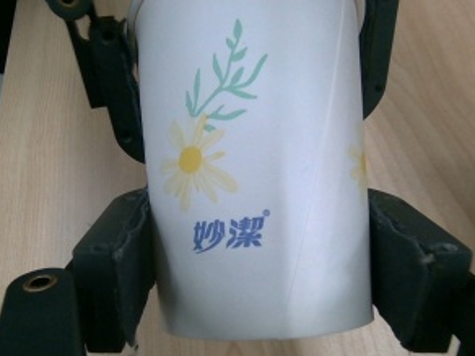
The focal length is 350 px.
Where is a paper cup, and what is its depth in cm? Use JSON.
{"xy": [251, 101], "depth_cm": 6.9}
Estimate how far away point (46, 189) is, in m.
0.198
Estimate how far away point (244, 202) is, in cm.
7.1
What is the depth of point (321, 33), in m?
0.071
